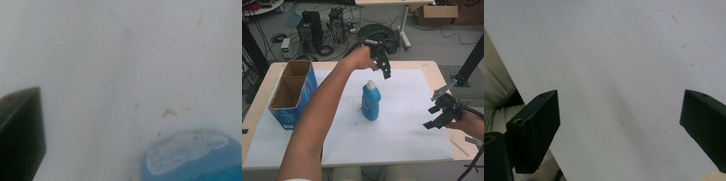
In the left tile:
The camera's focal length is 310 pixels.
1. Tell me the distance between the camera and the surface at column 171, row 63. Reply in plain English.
Somewhere near 31.0 centimetres.
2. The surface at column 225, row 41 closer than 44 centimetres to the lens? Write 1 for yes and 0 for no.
1
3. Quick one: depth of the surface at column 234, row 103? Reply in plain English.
That's 30.4 centimetres.
